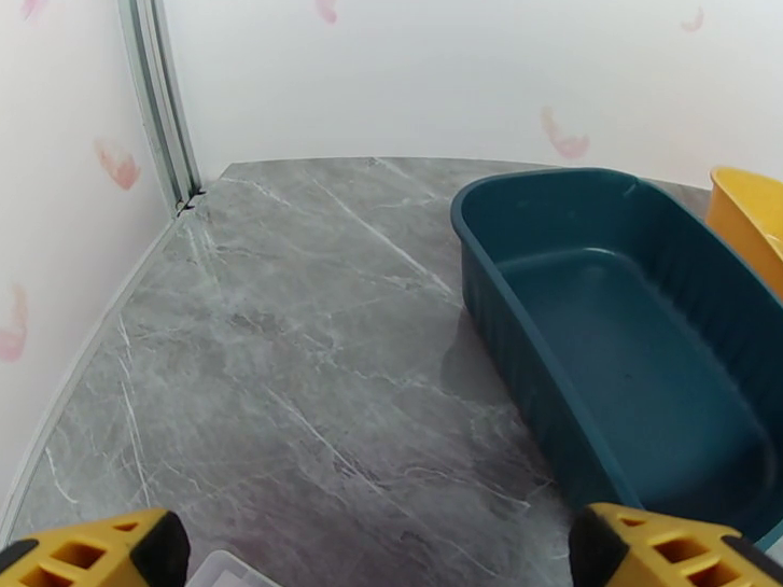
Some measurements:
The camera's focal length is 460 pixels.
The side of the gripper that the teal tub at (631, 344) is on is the right.
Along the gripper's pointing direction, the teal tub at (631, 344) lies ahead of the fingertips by 15 cm.
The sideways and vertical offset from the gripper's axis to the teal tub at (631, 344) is 15 cm right and 4 cm down.
